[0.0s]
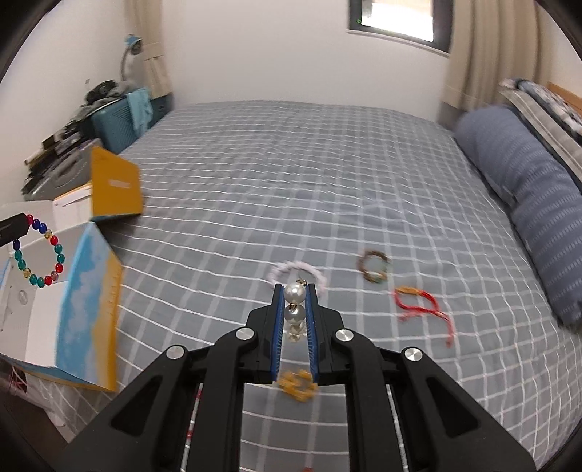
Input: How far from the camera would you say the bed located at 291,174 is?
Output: 55.6 cm
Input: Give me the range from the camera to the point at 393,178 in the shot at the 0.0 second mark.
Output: 55.9 cm
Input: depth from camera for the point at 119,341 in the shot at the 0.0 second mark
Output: 22.3 cm
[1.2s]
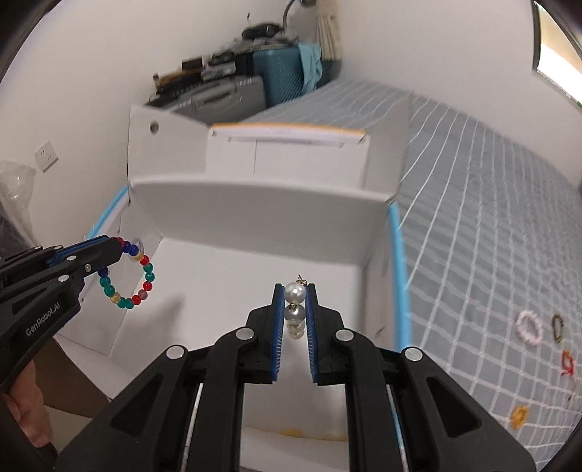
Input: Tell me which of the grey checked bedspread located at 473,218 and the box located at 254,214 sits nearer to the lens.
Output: the box
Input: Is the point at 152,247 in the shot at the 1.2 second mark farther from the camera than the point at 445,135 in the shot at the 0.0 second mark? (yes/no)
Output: no
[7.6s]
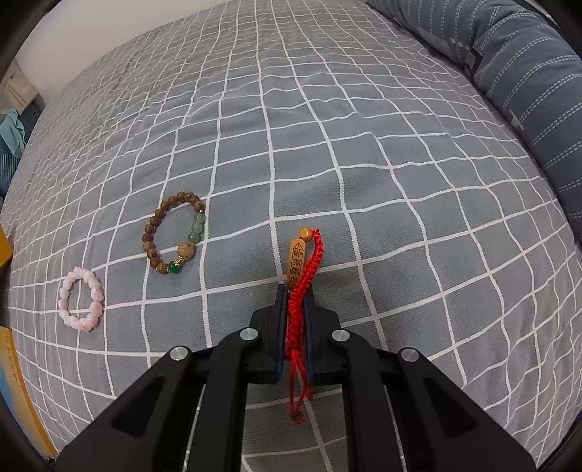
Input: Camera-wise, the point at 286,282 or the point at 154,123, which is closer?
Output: the point at 286,282
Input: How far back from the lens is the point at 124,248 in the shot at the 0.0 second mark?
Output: 35.3 cm
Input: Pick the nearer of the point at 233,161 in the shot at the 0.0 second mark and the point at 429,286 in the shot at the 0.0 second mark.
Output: the point at 429,286 in the shot at the 0.0 second mark
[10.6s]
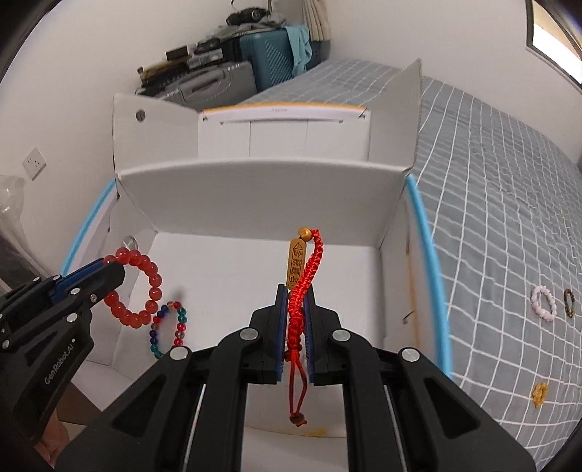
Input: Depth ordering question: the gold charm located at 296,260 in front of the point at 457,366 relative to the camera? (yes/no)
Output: yes
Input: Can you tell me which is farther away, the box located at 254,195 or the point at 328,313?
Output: the box located at 254,195
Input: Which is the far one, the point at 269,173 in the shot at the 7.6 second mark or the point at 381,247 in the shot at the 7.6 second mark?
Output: the point at 269,173 in the shot at the 7.6 second mark
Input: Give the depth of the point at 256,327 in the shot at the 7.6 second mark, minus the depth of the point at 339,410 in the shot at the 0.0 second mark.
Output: -10.7 cm
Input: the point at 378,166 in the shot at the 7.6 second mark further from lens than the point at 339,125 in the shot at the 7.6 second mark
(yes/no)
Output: no
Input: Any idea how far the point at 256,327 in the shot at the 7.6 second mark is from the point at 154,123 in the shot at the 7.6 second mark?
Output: 28.8 cm
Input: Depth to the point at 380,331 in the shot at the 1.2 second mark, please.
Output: 16.8 cm
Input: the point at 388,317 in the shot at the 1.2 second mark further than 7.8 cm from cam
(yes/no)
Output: yes
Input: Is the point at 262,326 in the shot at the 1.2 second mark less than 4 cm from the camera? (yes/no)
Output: no
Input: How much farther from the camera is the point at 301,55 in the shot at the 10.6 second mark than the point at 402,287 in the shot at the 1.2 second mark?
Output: 60.5 cm
